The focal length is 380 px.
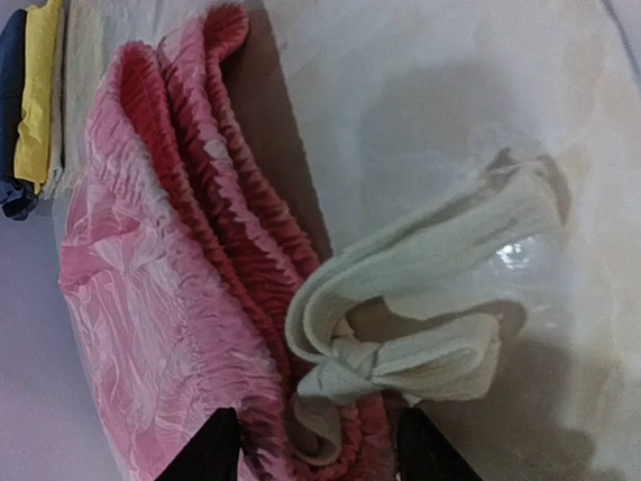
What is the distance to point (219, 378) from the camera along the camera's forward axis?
9.6cm

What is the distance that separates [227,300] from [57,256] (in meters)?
0.645

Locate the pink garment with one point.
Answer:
(153, 292)

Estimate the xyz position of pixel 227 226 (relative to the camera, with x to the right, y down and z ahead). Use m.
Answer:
(-0.026, -0.004, 0.104)

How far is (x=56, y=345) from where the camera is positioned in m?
0.543

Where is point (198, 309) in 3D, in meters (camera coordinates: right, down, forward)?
(-0.033, 0.019, 0.098)

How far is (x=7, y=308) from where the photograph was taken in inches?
19.38

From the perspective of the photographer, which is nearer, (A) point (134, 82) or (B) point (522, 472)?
(B) point (522, 472)

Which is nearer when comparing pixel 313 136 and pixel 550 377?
pixel 550 377

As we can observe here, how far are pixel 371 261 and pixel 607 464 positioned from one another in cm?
7.5

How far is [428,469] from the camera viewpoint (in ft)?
0.225

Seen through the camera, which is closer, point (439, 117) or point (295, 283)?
point (439, 117)

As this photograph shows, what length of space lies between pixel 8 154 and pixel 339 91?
1.545 feet

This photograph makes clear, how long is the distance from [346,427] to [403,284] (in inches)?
1.56

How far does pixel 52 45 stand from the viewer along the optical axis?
0.365m

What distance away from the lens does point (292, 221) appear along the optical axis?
0.109 metres

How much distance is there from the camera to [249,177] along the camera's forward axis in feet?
0.356

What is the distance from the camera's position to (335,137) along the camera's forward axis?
101mm
